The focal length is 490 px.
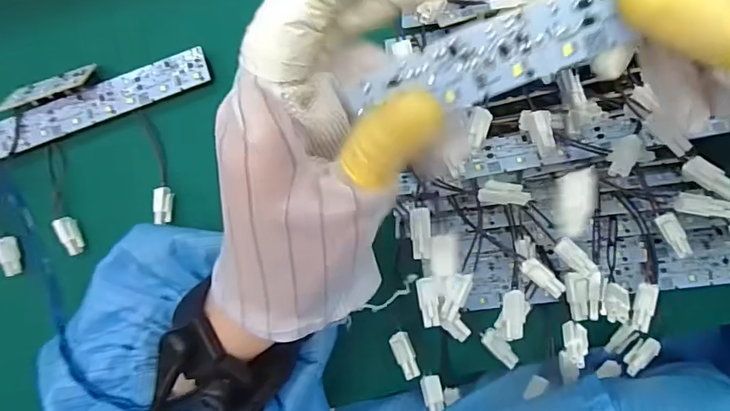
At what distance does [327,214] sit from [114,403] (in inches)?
5.65

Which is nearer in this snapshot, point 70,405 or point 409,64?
point 409,64

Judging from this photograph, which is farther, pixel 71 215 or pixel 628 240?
pixel 71 215

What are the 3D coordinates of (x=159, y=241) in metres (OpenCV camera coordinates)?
(-0.098, 0.016, 0.254)

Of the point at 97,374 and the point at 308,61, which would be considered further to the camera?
the point at 97,374

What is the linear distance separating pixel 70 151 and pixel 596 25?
1.166ft

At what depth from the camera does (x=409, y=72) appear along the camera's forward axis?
0.509 ft

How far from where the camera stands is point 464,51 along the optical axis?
0.15 metres

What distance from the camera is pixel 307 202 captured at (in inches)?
6.10

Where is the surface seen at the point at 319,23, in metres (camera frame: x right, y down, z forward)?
(-0.012, -0.050, 0.131)

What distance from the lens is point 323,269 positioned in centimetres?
17.0

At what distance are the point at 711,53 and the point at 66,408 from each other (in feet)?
0.90

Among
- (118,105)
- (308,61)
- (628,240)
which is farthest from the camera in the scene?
(118,105)

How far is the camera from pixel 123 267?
0.856 feet

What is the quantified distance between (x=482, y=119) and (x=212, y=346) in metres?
0.16

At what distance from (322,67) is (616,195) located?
0.21m

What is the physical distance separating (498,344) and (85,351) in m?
0.21

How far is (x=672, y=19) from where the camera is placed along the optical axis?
0.12 m

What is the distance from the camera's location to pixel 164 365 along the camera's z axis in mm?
210

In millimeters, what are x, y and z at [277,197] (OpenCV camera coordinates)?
(-25, -3, 152)

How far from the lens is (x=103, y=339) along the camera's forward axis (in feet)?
0.81

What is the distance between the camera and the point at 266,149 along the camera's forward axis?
145 millimetres

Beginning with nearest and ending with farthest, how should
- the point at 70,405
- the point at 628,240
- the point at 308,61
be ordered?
the point at 308,61 < the point at 70,405 < the point at 628,240
